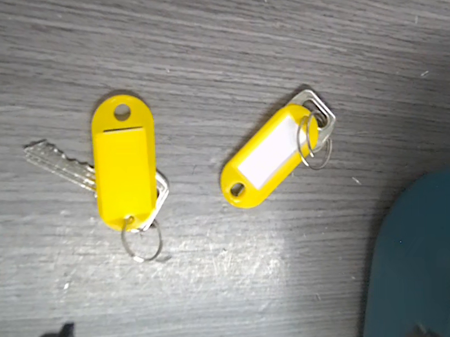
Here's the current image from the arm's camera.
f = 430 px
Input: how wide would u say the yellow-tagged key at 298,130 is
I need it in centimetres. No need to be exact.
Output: About 2cm, judging by the image.
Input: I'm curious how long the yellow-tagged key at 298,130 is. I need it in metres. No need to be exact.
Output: Estimated 0.06m.
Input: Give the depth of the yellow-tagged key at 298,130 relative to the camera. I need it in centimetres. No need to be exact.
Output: 18cm or so.
